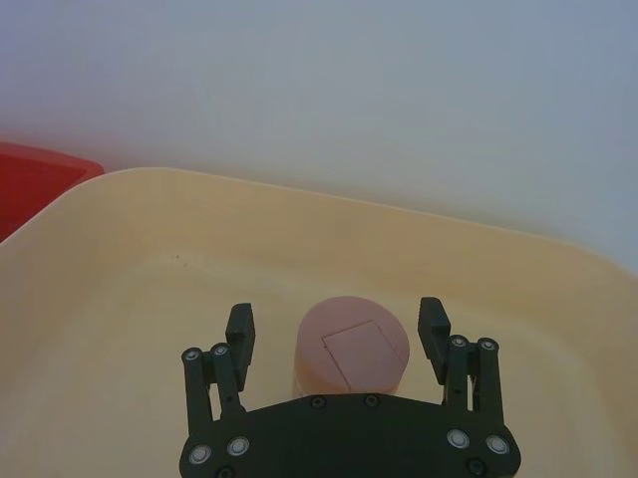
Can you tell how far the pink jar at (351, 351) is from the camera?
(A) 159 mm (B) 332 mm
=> A
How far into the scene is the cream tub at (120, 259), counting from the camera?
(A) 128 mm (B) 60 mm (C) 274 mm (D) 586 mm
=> C
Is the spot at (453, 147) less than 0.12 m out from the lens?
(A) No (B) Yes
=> A
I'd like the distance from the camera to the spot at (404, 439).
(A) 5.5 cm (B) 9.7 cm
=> B
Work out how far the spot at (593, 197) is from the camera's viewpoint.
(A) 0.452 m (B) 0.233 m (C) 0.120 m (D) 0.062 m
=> B
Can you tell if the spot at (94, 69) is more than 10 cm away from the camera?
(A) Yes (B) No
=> A
